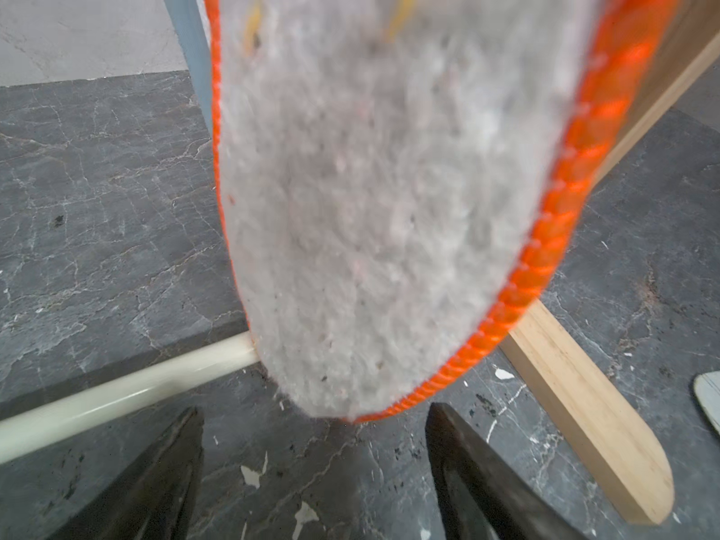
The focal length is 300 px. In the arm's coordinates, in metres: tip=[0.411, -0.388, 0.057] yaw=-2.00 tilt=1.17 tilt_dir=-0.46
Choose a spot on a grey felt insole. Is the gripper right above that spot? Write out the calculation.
Grey felt insole: at (376, 209)
Where the gripper would land: (309, 452)
Offset right in the picture ≈ 0.005 m
Offset up in the picture ≈ 0.016 m
Picture right, in the arm's axes = (cos(yaw), sin(yaw)) = (cos(-2.00), sin(-2.00)) = (-0.416, -0.909)
Picture up, in the arm's axes = (-sin(yaw), cos(yaw)) = (0.909, -0.416)
Move = offset right * picture right + offset up * picture up = 0.005 * (-0.416, -0.909) + 0.016 * (0.909, -0.416) = (0.012, -0.011) m
Goal = tip + move = (0.411, -0.388) + (0.012, -0.011) = (0.423, -0.399) m
Length of the move = sqrt(0.012^2 + (-0.011)^2) = 0.016 m
Lined up (within 0.02 m)? 0.016 < 0.02, so yes
